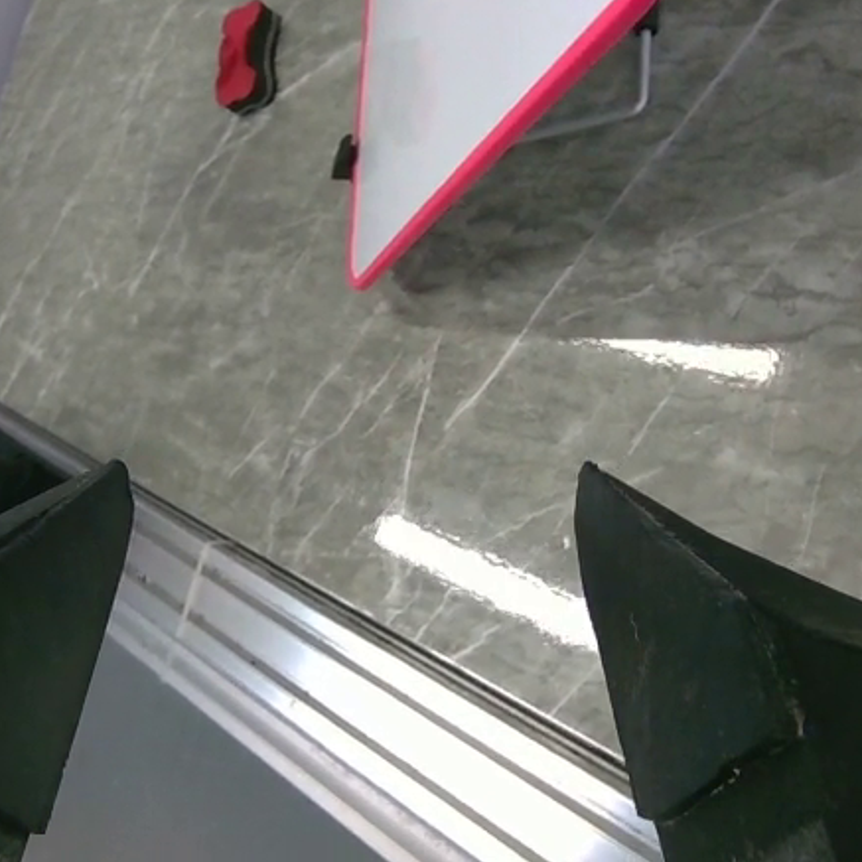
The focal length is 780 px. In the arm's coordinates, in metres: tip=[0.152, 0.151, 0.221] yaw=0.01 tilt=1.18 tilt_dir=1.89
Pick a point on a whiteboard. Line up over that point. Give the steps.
Whiteboard: pixel (490, 12)
Going straight down, the gripper lands at: (684, 520)
Error right in the image ≈ -0.011 m
Error up in the image ≈ 0.162 m
Image right, in the arm's axes = (cos(yaw), sin(yaw)) = (cos(0.01), sin(0.01)) = (1.000, 0.010)
Image up, in the arm's axes = (-sin(yaw), cos(yaw)) = (-0.010, 1.000)
Move = error right × image right + error up × image up = -0.011 × (1.000, 0.010) + 0.162 × (-0.010, 1.000) = (-0.013, 0.162) m
New position = tip + move = (0.152, 0.151) + (-0.013, 0.162) = (0.139, 0.313) m
Length of the move = √((-0.013)² + 0.162²) = 0.163 m
Lined up already (within 0.02 m)? 0.163 ≥ 0.02, so no
